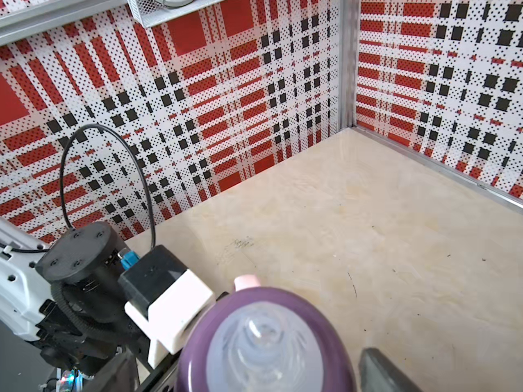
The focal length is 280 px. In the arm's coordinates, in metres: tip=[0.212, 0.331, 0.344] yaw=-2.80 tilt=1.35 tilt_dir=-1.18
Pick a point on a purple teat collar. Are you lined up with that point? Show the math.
Purple teat collar: pixel (341, 381)
Where the gripper would land if it went straight down: (245, 376)
Offset right in the image ≈ 0.032 m
Offset up in the image ≈ -0.002 m
Image right, in the arm's axes = (cos(yaw), sin(yaw)) = (cos(-2.80), sin(-2.80)) = (-0.942, -0.335)
Image up, in the arm's axes = (-sin(yaw), cos(yaw)) = (0.335, -0.942)
Move = offset right × image right + offset up × image up = 0.032 × (-0.942, -0.335) + (-0.002) × (0.335, -0.942) = (-0.031, -0.009) m
Target = tip + move = (0.212, 0.331) + (-0.031, -0.009) = (0.181, 0.322) m
Distance to move = √((-0.031)² + (-0.009)²) = 0.032 m
Lined up (within 0.02 m)? 0.032 ≥ 0.02, so no
